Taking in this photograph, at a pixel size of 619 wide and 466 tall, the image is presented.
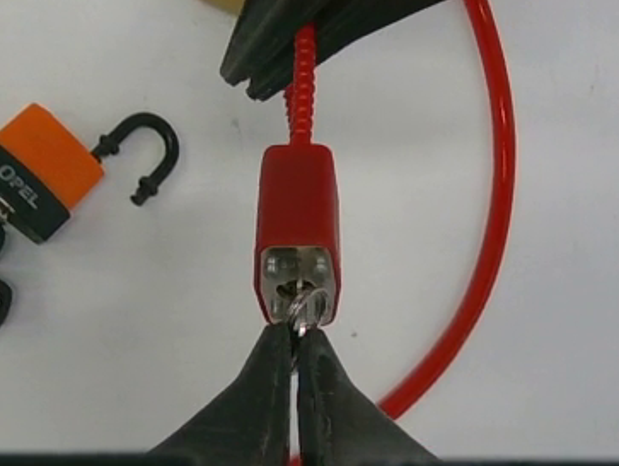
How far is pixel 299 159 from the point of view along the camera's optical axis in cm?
15.2

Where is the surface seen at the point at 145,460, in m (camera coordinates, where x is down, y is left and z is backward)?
(0.012, 0.009, -0.034)

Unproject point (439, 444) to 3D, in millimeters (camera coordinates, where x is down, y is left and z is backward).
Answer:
(124, -76, -388)

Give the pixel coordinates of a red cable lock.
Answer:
(297,226)

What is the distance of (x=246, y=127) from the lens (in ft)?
1.13

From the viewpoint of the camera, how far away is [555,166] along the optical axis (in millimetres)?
461

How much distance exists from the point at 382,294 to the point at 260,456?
304 mm

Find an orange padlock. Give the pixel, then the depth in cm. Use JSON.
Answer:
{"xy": [29, 171], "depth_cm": 26.8}

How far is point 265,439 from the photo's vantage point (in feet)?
0.28

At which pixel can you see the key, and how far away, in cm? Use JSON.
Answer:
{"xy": [306, 302], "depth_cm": 14.7}

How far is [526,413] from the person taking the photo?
0.43 m

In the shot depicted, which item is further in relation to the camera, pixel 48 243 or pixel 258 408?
pixel 48 243

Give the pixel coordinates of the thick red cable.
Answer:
[498, 186]

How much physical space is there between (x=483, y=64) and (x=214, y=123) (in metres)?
0.20

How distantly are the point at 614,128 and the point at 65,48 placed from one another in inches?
15.29

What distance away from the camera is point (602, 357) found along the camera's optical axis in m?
0.47

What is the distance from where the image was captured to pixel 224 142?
337 mm

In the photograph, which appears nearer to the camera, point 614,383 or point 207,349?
point 207,349

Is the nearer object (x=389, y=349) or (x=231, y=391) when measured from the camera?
(x=231, y=391)

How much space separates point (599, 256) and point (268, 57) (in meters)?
0.36

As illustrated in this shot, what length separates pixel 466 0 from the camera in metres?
0.43
